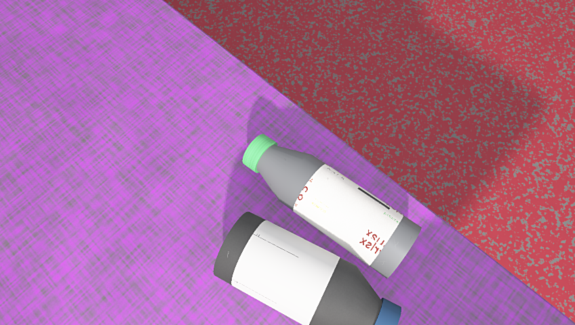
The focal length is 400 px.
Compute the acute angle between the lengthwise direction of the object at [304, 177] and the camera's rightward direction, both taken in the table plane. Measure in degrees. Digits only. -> 37
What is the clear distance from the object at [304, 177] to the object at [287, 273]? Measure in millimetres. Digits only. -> 7
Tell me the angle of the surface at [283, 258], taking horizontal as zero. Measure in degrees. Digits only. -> 7
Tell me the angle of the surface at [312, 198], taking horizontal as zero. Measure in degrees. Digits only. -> 30
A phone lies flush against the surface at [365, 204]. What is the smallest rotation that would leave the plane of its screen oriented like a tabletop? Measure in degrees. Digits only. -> 18
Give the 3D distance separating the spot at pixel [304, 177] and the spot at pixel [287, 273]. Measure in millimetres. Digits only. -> 72
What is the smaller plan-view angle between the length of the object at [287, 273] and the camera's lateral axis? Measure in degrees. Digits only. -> 28
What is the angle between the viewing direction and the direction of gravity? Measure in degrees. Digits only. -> 23
